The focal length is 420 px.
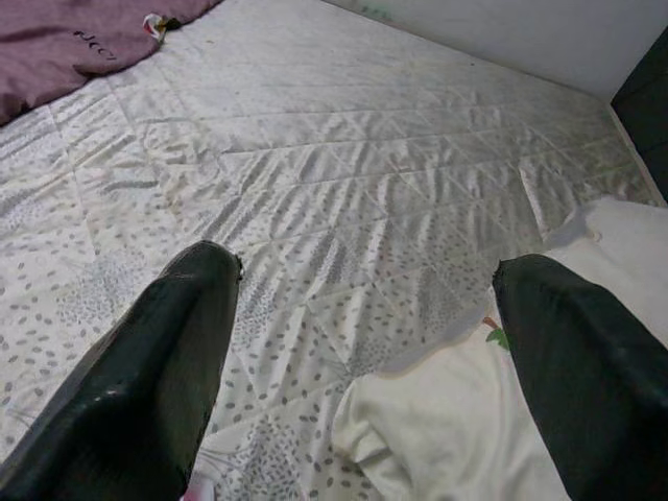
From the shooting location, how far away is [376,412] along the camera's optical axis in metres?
0.366

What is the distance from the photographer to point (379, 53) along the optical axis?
3.526 feet

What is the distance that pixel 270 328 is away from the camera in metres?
0.463

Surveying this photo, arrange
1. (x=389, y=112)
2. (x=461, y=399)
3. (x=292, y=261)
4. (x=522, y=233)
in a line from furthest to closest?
(x=389, y=112)
(x=522, y=233)
(x=292, y=261)
(x=461, y=399)

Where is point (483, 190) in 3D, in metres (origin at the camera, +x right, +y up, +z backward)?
(0.269, 0.101, -0.759)

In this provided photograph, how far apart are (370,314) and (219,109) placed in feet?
1.501

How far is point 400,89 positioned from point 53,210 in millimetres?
733

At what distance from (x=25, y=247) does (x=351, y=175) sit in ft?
1.454

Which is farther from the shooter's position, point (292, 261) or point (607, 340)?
point (292, 261)

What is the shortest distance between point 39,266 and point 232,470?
0.295 m

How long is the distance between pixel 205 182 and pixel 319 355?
0.987 ft

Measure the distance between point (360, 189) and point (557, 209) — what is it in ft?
1.265

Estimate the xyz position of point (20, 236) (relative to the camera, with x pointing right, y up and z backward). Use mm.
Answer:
(-344, 12, -471)

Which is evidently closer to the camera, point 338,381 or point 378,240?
point 338,381

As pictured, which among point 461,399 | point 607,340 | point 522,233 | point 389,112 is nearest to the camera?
point 607,340

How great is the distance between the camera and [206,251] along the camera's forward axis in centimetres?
8.9

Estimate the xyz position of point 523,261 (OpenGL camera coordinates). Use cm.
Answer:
(4.3, -0.3, -9.6)

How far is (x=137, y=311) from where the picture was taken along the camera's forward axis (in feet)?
0.222

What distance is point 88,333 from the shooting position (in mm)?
414

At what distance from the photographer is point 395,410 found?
35.3 cm

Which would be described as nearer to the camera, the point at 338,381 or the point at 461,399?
the point at 461,399

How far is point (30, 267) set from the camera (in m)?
0.448

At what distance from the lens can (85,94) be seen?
2.210 ft
